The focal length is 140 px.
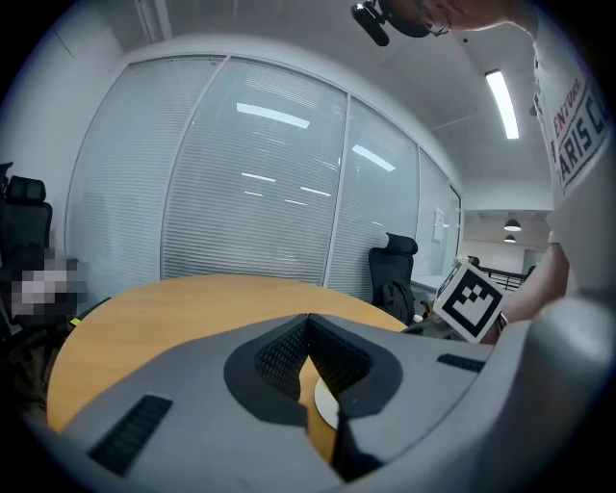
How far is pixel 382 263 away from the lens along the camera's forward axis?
1.06 m

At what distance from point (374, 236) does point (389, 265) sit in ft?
0.86

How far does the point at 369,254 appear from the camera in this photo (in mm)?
1058

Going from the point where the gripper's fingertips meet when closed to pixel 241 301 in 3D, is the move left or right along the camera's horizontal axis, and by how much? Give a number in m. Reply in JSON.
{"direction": "left", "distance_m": 0.258}

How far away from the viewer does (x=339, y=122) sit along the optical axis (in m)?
0.92

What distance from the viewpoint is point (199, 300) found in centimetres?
42.2

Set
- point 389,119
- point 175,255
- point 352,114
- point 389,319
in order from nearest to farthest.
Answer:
point 389,319
point 175,255
point 352,114
point 389,119

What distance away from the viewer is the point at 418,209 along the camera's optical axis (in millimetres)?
1346

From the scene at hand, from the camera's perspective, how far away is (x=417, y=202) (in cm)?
133.2

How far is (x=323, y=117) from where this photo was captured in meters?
0.88

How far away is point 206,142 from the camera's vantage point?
641 millimetres

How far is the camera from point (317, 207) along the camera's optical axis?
932 millimetres

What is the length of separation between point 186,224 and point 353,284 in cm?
120.1

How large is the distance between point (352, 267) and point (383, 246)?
365 mm

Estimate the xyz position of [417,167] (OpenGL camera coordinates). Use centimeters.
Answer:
(124.0, 89.0, -130.8)

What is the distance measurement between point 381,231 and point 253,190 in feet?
3.37

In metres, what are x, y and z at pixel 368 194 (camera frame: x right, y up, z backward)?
(0.472, 0.396, -1.065)

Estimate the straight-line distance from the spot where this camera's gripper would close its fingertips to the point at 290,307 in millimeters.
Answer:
461

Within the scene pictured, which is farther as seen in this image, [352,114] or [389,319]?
[352,114]

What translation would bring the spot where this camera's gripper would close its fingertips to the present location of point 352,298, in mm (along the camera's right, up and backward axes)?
(215, -218, -578)

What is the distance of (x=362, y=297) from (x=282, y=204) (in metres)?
0.96

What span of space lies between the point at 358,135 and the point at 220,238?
1270 mm

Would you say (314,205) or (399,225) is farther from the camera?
(399,225)

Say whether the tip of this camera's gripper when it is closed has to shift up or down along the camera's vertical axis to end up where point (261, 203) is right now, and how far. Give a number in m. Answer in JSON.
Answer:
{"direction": "up", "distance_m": 0.295}

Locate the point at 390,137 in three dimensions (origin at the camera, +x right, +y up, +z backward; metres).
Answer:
(0.806, 1.063, -1.122)

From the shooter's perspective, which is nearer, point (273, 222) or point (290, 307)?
point (290, 307)

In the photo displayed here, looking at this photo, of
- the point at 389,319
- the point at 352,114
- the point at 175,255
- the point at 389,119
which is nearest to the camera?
the point at 389,319
